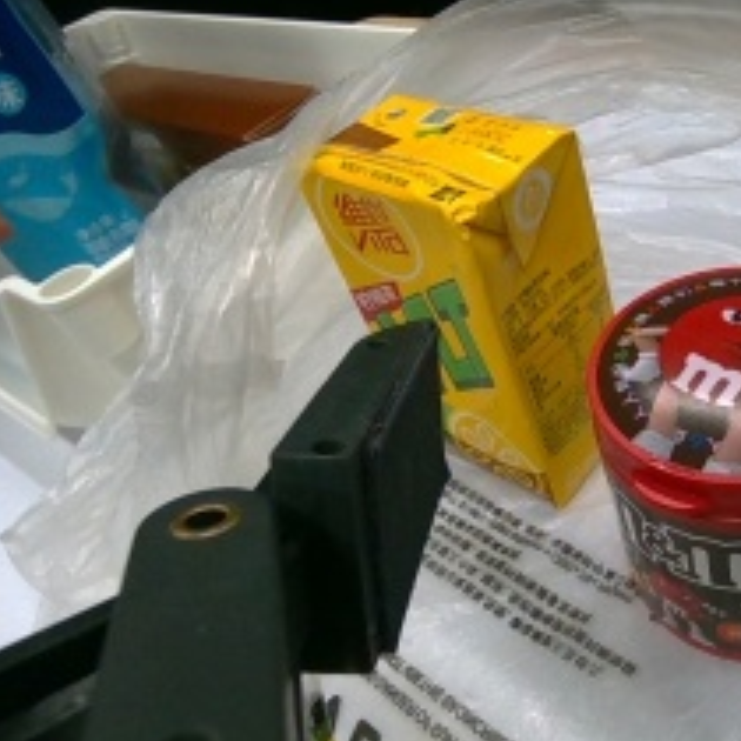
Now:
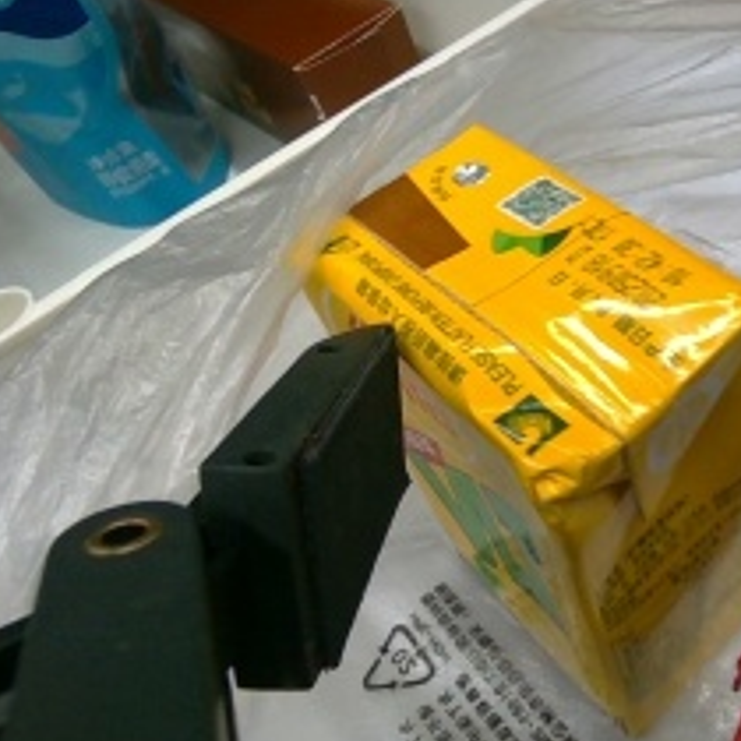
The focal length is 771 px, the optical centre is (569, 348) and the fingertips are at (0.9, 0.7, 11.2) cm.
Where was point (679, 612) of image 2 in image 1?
[565, 370]
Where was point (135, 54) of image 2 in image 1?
[113, 145]
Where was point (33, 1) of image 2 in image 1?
[39, 105]
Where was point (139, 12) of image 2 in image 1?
[112, 117]
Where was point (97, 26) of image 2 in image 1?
[88, 120]
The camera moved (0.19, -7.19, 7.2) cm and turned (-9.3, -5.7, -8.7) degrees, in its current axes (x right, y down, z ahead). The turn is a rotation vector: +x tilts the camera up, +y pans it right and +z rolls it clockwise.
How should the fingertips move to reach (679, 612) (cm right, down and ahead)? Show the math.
Same point in image 1: (565, 370)
Lens distortion: small
Corrected for the turn = (565, 370) rotated by (9.3, 5.7, 8.7) degrees = (648, 249)
Disparity in y = 249 - 612 = -363 px
Pixels from centre = 249 - 348 = -99 px
Depth = (focal length × move down - pixels from centre × move ahead) / disparity = (771 × (-7.19) - (-99) × 7.2) / (-363) = (-5543.49 - (-712.8)) / (-363) = -4830.69 / (-363) = 13.3 cm
Right of the camera = (x - centre x) × depth / focal length = (679 - 569) × 13.3 / 771 = 1.9 cm
Down from the camera = (y - centre y) × depth / focal length = (612 - 348) × 13.3 / 771 = 4.6 cm
Offset = (right, down, depth) - fingertips = (1.9, 4.6, 13.3) - (0.9, 0.7, 11.2) = (1.0, 3.9, 2.1) cm
Between the fingers? no
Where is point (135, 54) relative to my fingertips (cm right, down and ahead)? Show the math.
Same point in image 1: (113, 145)
Lens distortion: small
Corrected for the turn = (113, 145) rotated by (9.3, 5.7, 8.7) degrees = (231, -45)
Disparity in y = -45 - 54 = -99 px
Pixels from centre = -45 - 348 = -393 px
Depth = (focal length × move down - pixels from centre × move ahead) / disparity = (771 × (-7.19) - (-393) × 7.2) / (-99) = (-5543.49 - (-2829.6)) / (-99) = -2713.89 / (-99) = 27.4 cm
Right of the camera ≈ -15.6 cm
Down from the camera ≈ -10.6 cm
Offset = (right, down, depth) - fingertips = (-15.6, -10.6, 27.4) - (0.9, 0.7, 11.2) = (-16.5, -11.3, 16.2) cm
Between the fingers? no
